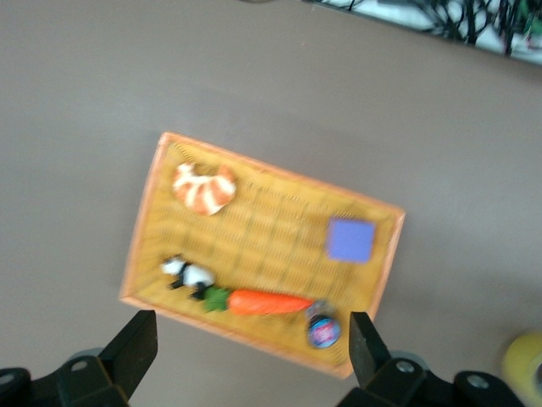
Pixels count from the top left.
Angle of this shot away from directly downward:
5 degrees
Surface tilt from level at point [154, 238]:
67 degrees
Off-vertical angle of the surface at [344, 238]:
86 degrees
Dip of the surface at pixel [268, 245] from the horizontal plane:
1 degree
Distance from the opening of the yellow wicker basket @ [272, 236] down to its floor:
6 cm
